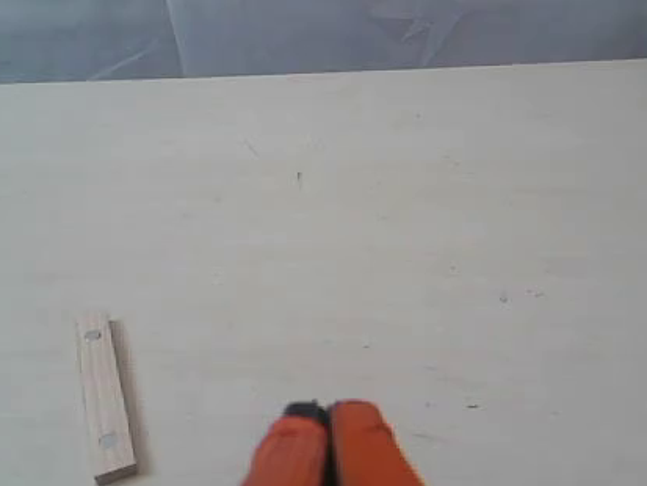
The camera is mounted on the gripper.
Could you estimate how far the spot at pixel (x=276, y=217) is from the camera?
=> roughly 50.4cm
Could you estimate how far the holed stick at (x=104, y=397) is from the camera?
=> roughly 38.2cm
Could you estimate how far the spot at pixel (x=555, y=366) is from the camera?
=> roughly 37.3cm
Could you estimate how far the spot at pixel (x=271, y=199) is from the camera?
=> roughly 52.3cm
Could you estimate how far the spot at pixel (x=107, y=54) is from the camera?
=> roughly 80.6cm
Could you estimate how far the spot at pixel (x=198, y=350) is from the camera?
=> roughly 40.5cm
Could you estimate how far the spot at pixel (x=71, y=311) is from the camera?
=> roughly 44.1cm
